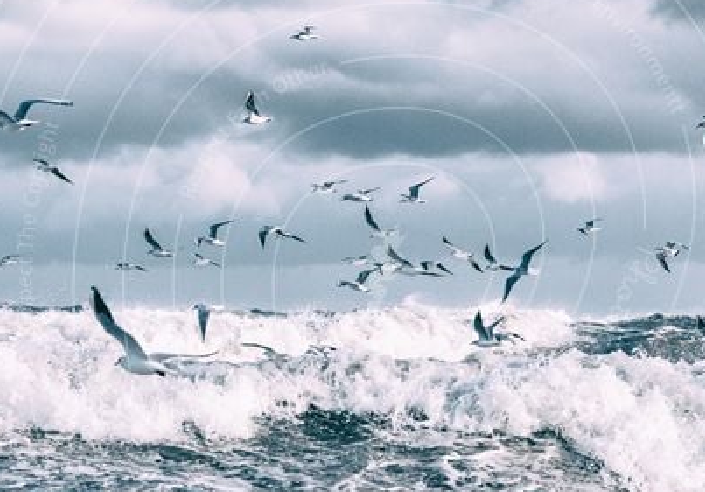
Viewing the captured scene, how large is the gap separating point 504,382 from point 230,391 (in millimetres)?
7550

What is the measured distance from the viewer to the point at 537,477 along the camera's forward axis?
32947 mm

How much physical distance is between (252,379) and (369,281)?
4455 millimetres

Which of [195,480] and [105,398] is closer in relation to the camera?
[195,480]

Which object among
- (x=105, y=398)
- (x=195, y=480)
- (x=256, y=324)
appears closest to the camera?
(x=195, y=480)

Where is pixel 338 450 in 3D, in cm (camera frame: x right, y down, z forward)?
(-35, 516, 3554)

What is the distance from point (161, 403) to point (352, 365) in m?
6.67

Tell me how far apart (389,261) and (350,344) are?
30.3 metres

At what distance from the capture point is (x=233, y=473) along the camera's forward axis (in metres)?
32.5

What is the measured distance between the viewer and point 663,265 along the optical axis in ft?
113

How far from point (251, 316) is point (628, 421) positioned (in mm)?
33837

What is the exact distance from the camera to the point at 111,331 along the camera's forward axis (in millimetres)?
19807

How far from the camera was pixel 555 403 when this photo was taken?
124 feet

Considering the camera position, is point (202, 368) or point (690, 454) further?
point (202, 368)

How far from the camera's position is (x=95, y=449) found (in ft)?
113

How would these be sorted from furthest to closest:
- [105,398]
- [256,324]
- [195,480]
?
[256,324] → [105,398] → [195,480]

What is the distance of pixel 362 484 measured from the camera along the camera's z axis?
31678 mm

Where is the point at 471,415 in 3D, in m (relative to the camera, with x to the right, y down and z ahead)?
(3.20, 4.57, 37.96)

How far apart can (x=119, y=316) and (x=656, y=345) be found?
79.3 ft

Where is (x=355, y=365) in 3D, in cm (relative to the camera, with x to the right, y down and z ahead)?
(10, 351, 4166)

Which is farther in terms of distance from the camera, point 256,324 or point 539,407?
point 256,324

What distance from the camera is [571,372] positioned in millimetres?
39151

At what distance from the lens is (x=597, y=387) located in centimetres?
3840
